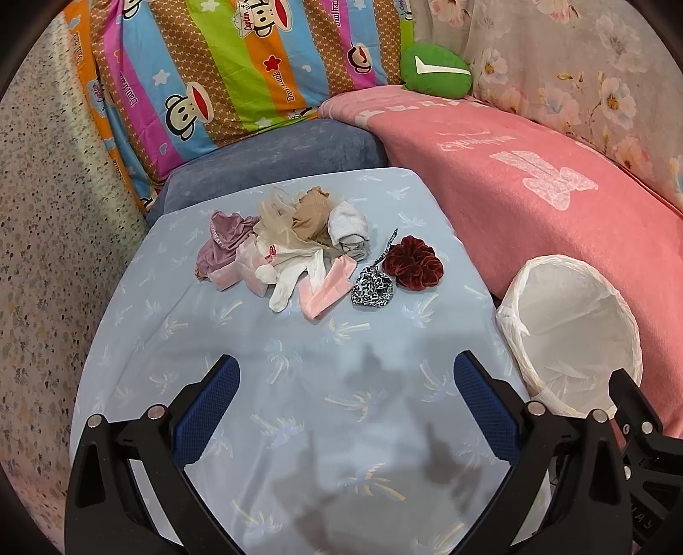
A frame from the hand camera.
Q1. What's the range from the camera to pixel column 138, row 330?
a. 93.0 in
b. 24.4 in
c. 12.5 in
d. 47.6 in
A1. c

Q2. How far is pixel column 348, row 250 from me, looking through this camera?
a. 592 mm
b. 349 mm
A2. b

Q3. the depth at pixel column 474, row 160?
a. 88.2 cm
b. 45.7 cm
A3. b

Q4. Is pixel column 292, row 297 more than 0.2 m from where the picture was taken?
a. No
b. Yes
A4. b

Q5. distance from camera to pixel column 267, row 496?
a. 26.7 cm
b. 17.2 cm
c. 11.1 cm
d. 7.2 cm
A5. b

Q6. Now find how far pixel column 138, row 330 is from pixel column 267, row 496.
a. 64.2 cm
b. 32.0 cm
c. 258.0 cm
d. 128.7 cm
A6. b

